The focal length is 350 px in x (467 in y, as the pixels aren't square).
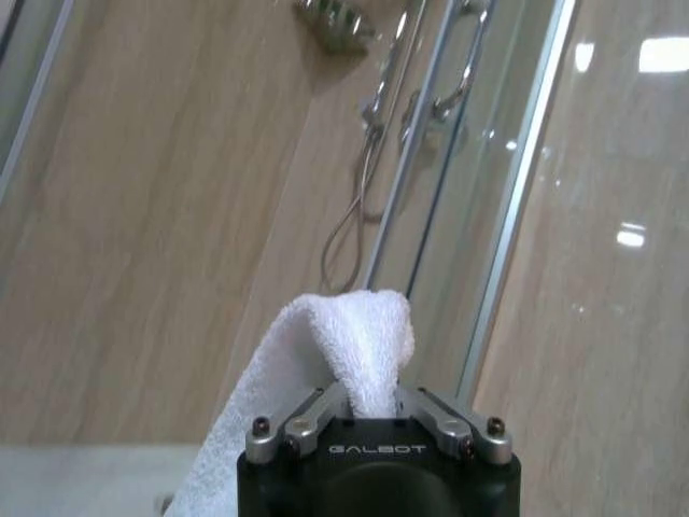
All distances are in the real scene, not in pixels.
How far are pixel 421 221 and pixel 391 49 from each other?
779mm

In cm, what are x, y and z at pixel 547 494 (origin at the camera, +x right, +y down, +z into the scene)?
(40.0, 34.5, 70.0)

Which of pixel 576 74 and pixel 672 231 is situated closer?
pixel 672 231

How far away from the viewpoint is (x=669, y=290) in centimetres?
67.0

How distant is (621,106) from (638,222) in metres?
0.21

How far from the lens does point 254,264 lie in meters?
1.28

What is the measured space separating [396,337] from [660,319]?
0.74 metres

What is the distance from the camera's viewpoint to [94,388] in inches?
37.66

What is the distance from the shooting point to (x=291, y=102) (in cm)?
126.2

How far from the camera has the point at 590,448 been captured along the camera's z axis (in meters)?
0.68

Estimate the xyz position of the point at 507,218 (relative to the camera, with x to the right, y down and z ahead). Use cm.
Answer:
(38.8, -8.9, 85.2)

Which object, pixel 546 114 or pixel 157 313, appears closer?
pixel 546 114

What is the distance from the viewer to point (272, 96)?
3.926 ft

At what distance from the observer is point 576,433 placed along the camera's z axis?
69.8 centimetres

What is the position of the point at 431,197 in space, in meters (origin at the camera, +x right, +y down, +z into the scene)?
(0.129, -0.081, 0.548)

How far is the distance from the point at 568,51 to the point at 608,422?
25.57 inches

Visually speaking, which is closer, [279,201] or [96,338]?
[96,338]

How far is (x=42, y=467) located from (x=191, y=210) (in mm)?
618

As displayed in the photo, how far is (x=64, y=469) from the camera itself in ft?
2.96

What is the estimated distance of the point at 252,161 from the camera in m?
1.19

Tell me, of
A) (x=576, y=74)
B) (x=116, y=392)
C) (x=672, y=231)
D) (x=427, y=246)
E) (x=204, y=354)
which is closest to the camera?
(x=427, y=246)

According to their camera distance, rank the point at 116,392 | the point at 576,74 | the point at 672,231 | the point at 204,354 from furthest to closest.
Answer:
the point at 204,354 > the point at 116,392 > the point at 576,74 > the point at 672,231

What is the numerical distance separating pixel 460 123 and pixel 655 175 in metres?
0.49
